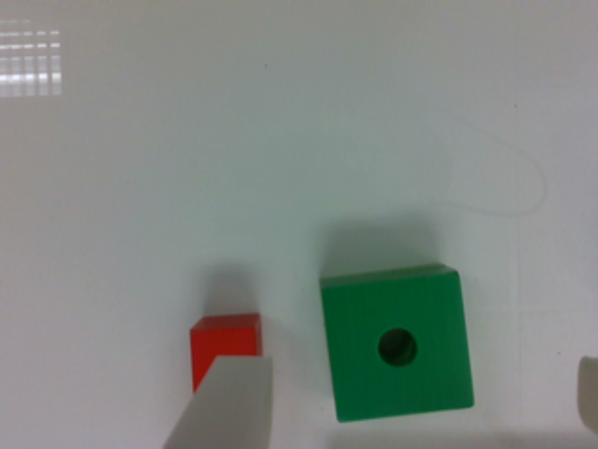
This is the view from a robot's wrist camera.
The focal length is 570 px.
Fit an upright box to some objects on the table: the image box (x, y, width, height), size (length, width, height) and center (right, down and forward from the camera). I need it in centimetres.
- green cube with hole: [320, 264, 155, 159]; [6.1, 5.9, 2.9]; [4.2, 5.1, 26.2] cm

